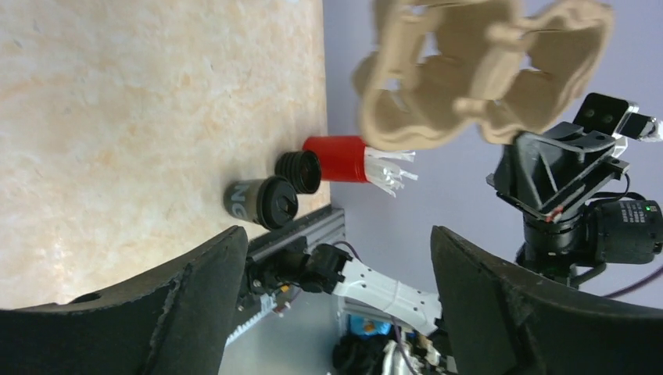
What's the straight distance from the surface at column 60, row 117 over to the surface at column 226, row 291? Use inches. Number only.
14.2
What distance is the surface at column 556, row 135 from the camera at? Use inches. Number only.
12.6
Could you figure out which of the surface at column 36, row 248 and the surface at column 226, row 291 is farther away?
surface at column 36, row 248
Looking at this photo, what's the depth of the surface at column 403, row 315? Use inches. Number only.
23.7
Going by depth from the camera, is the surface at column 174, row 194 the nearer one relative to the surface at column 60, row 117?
no
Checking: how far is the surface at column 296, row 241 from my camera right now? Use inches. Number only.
29.9
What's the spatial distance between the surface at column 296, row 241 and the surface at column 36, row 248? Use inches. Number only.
18.7
